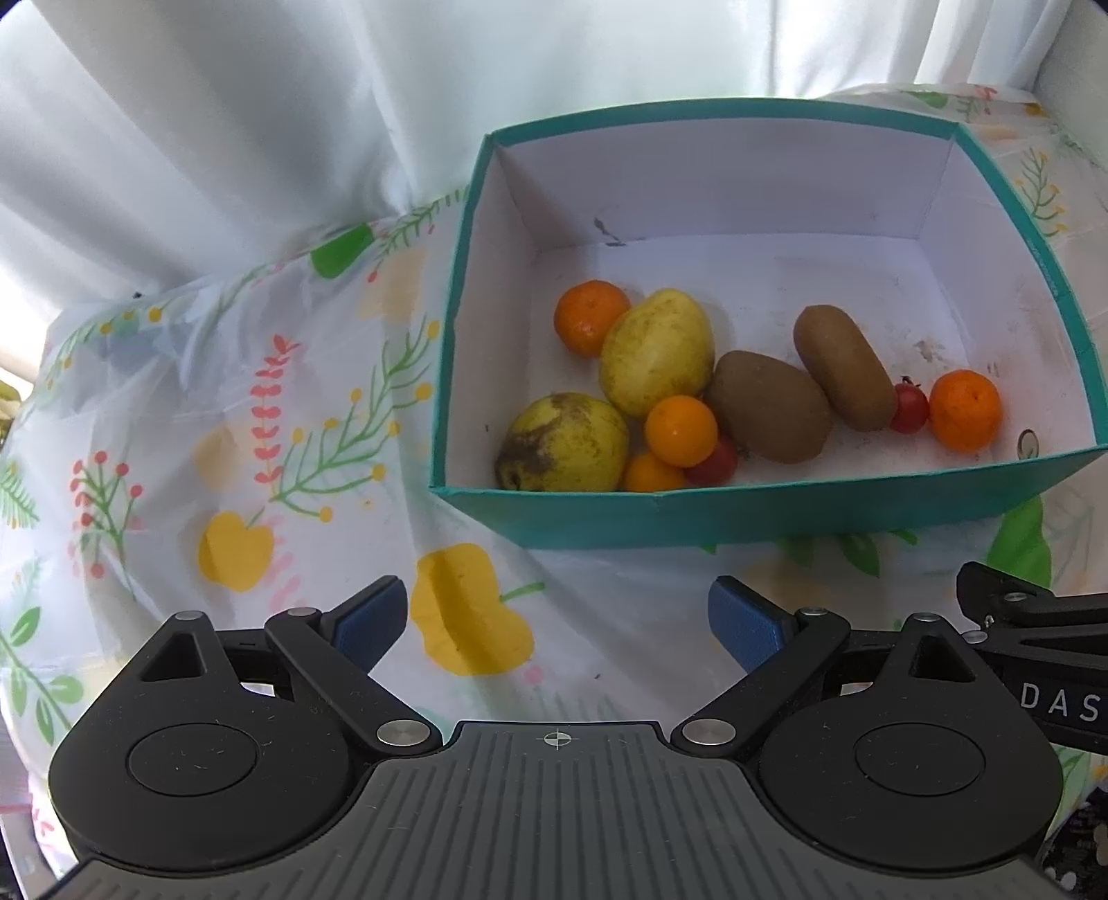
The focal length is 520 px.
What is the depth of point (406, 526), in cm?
29.6
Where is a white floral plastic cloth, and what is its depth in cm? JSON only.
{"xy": [221, 448], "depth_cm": 34.3}
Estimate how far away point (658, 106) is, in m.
0.23
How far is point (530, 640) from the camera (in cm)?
25.7
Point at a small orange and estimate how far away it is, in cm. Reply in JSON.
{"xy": [590, 307], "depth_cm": 27.6}
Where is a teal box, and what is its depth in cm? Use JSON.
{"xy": [760, 208], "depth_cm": 28.7}
